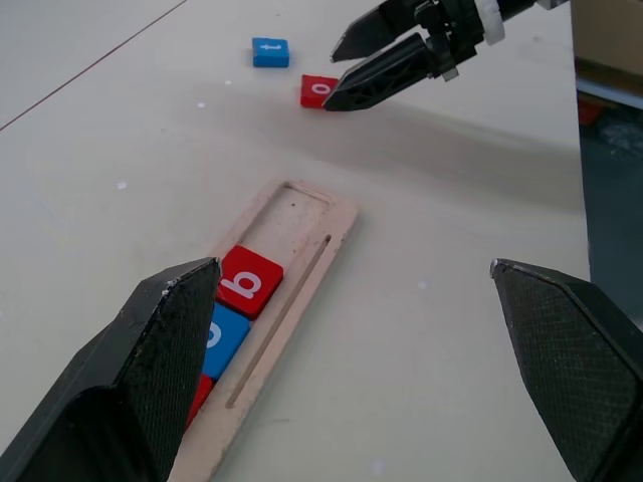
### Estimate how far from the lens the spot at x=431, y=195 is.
26.2 cm

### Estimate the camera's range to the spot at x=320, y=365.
18.6 cm

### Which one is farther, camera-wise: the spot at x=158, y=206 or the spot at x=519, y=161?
The spot at x=519, y=161

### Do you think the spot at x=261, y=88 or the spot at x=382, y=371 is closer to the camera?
The spot at x=382, y=371

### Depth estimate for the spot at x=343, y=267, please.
22.0 cm

